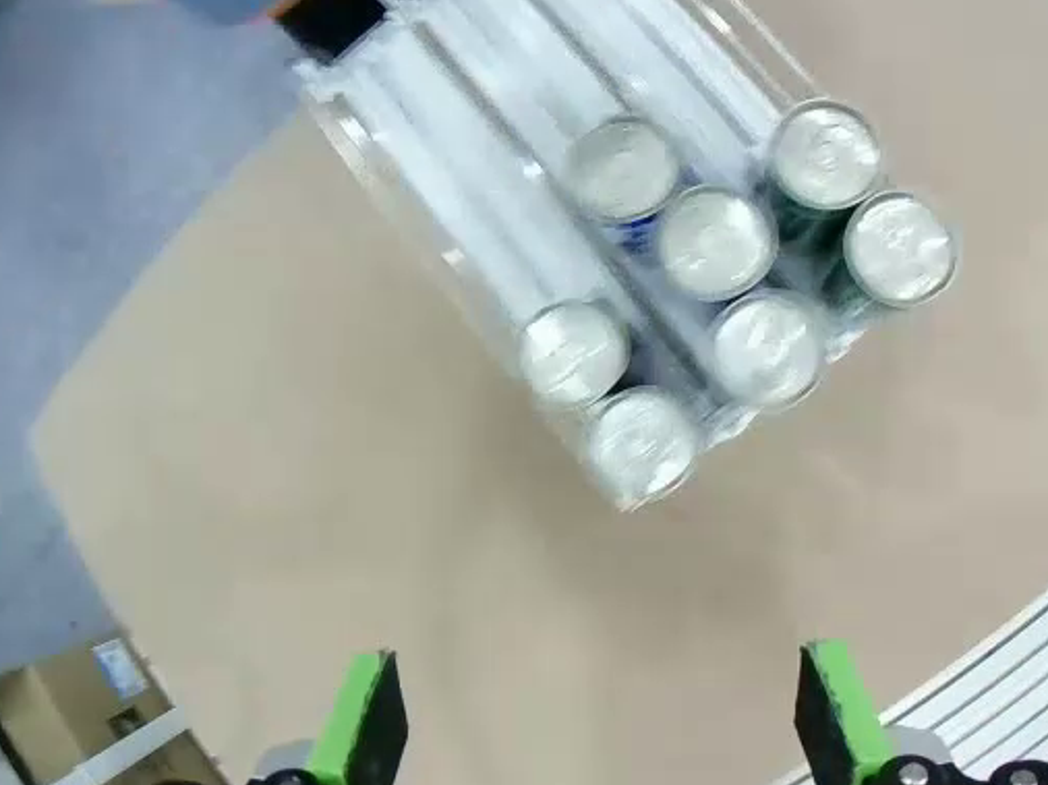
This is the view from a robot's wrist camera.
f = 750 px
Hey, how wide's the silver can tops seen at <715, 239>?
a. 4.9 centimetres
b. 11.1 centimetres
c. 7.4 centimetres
a

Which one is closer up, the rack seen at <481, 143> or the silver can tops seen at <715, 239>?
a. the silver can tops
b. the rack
a

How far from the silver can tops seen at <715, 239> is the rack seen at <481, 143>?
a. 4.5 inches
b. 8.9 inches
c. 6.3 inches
b

